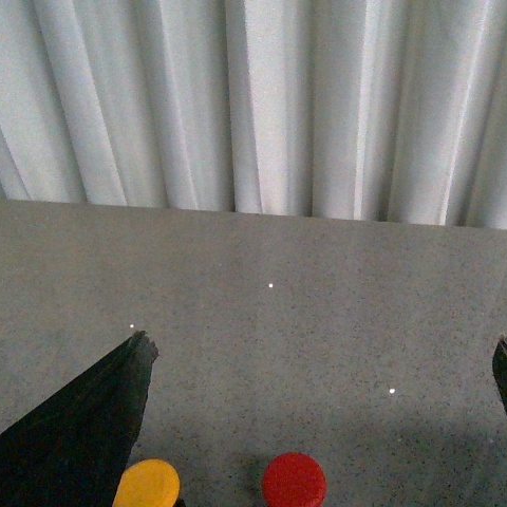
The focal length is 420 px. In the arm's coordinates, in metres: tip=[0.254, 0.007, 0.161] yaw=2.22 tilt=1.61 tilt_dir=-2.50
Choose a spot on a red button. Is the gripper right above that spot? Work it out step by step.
Red button: pixel (293, 481)
Spot straight below the gripper: below the picture
Gap right in the picture ≈ 0.003 m
Gap up in the picture ≈ 0.075 m
Picture right, in the arm's axes = (cos(yaw), sin(yaw)) = (cos(2.22), sin(2.22)) = (-0.605, 0.797)
Picture up, in the arm's axes = (-sin(yaw), cos(yaw)) = (-0.797, -0.605)
Move = gap right * picture right + gap up * picture up = 0.003 * (-0.605, 0.797) + 0.075 * (-0.797, -0.605) = (-0.062, -0.043) m
New position = tip + move = (0.254, 0.007) + (-0.062, -0.043) = (0.192, -0.036) m
Distance to move = sqrt((-0.062)^2 + (-0.043)^2) = 0.075 m
Lined up (within 0.02 m)? 0.075 >= 0.02, so no
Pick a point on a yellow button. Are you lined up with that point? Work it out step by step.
Yellow button: pixel (147, 483)
Spot straight below the gripper: below the picture
Gap right in the picture ≈ -0.082 m
Gap up in the picture ≈ 0.075 m
Picture right, in the arm's axes = (cos(yaw), sin(yaw)) = (cos(2.22), sin(2.22)) = (-0.605, 0.797)
Picture up, in the arm's axes = (-sin(yaw), cos(yaw)) = (-0.797, -0.605)
Move = gap right * picture right + gap up * picture up = -0.082 * (-0.605, 0.797) + 0.075 * (-0.797, -0.605) = (-0.010, -0.111) m
New position = tip + move = (0.254, 0.007) + (-0.010, -0.111) = (0.244, -0.104) m
Distance to move = sqrt((-0.010)^2 + (-0.111)^2) = 0.111 m
Lined up (within 0.02 m)? 0.111 >= 0.02, so no
